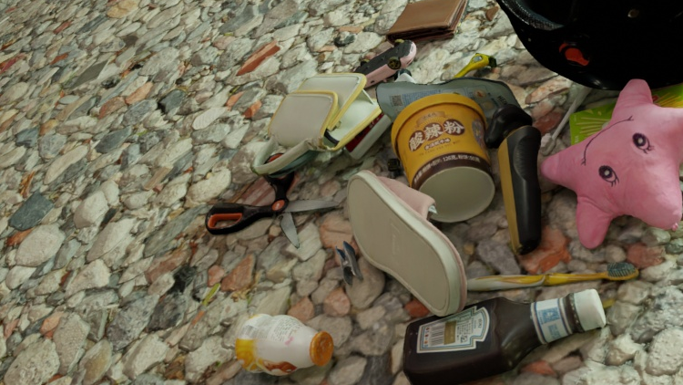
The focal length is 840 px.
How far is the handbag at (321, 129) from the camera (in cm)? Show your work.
Edge pixels: (265, 145), (391, 122)
True size across the line of sight ≈ 17.5 cm
Apparent size = √((391 − 265)² + (145 − 122)²) = 128 px
Distance = focal length × true size ÷ apparent size = 840 × 17.5 ÷ 128 = 114.8 cm
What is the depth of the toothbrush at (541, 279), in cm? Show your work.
Edge pixels: (467, 283), (638, 270)
True size across the line of sight ≈ 17.4 cm
Apparent size = √((638 − 467)² + (283 − 270)²) = 171 px
Distance = focal length × true size ÷ apparent size = 840 × 17.4 ÷ 171 = 85.5 cm
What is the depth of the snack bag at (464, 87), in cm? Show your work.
Edge pixels: (375, 97), (516, 99)
True size across the line of sight ≈ 17.9 cm
Apparent size = √((516 − 375)² + (99 − 97)²) = 141 px
Distance = focal length × true size ÷ apparent size = 840 × 17.9 ÷ 141 = 106.6 cm
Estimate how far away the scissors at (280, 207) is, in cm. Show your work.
Edge pixels: (205, 227), (337, 203)
True size across the line of sight ≈ 18.4 cm
Apparent size = √((337 − 205)² + (227 − 203)²) = 134 px
Distance = focal length × true size ÷ apparent size = 840 × 18.4 ÷ 134 = 115.3 cm
